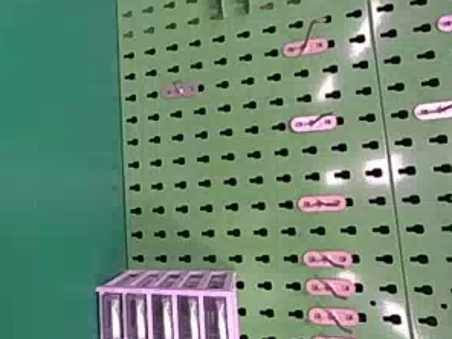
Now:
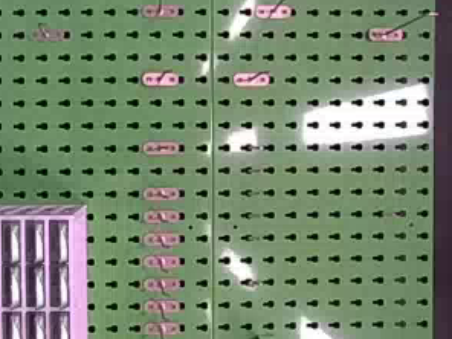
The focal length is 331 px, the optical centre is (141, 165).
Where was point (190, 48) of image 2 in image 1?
[347, 82]
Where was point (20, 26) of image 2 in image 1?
[153, 86]
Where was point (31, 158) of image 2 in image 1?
[171, 219]
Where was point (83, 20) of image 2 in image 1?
[217, 70]
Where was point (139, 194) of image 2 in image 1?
[298, 259]
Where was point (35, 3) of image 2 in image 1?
[167, 61]
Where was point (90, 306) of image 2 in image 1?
out of view
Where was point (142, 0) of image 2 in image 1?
[282, 39]
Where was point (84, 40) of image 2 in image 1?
[220, 91]
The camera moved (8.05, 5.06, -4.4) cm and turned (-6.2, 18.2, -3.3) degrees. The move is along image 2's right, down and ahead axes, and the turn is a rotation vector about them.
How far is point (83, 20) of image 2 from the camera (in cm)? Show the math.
In image 1: (217, 70)
Lens distortion: small
Without the rotation = (217, 70) rotated by (6.2, -18.2, 3.3) degrees = (118, 34)
Disparity in x = 118 - 83 = 35 px
Pixels from centre = 118 - 141 = -23 px
Depth = (focal length · move right - pixels from centre · move ahead) / disparity = (331 · 8.05 - (-23) · (-4.4)) / 35 = (2664.55 - 101.2) / 35 = 2563.35 / 35 = 73.2 cm
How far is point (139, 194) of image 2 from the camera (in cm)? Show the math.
In image 1: (298, 259)
Lens distortion: small
Without the rotation = (298, 259) rotated by (6.2, -18.2, 3.3) degrees = (177, 220)
Disparity in x = 177 - 139 = 38 px
Pixels from centre = 177 - 141 = 36 px
Depth = (focal length · move right - pixels from centre · move ahead) / disparity = (331 · 8.05 - 36 · (-4.4)) / 38 = (2664.55 - (-158.4)) / 38 = 2822.95 / 38 = 74.3 cm
